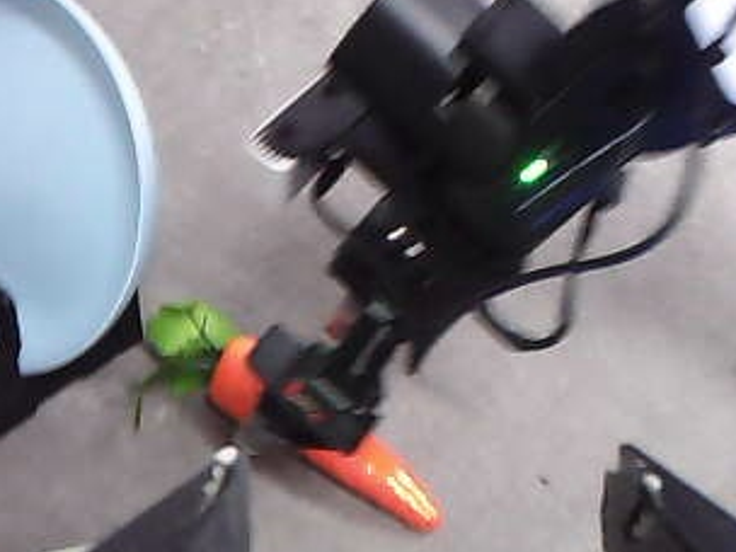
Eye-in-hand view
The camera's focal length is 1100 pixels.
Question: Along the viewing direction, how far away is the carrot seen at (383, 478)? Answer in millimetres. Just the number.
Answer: 536

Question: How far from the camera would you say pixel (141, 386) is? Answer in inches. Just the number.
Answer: 23

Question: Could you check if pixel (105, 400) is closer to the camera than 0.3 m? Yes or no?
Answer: No

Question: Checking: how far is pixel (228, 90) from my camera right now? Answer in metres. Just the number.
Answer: 0.79

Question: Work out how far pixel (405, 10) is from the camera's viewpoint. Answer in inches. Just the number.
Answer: 16

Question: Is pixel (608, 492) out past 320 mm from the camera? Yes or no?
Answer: No

